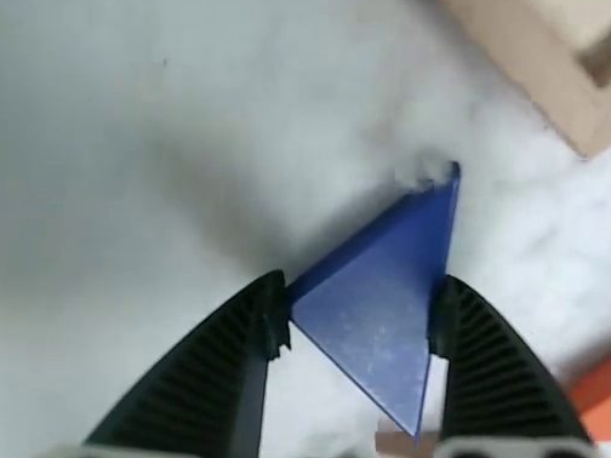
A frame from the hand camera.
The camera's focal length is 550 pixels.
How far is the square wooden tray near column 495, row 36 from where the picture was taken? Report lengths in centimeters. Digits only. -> 10.8
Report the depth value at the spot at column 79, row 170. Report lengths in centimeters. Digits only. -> 12.9
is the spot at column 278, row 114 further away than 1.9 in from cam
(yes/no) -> yes
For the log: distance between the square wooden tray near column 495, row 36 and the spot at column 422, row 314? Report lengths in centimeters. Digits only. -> 6.3
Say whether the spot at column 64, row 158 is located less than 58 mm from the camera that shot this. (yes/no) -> no
